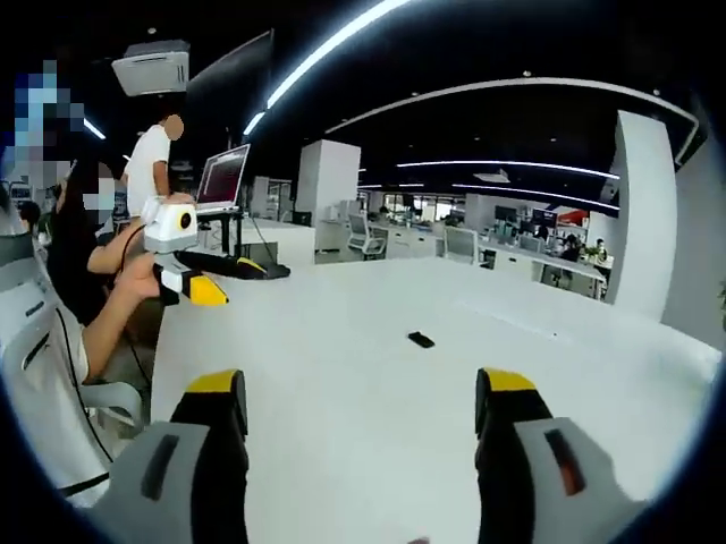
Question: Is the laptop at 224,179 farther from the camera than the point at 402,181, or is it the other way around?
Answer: point at 402,181

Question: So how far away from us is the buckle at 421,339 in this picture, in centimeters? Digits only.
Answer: 35.0

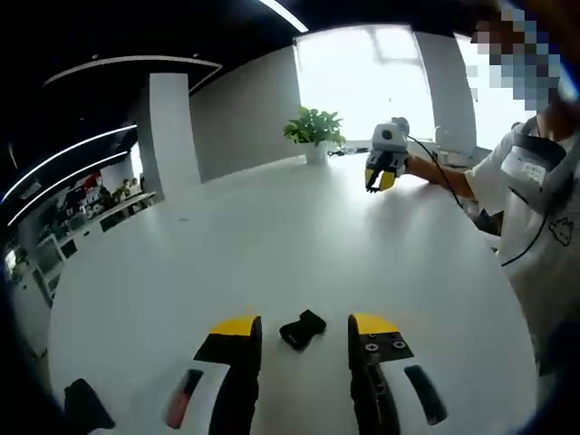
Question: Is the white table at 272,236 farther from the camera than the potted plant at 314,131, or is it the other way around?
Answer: potted plant

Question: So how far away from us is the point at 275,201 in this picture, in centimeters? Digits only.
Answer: 43.8

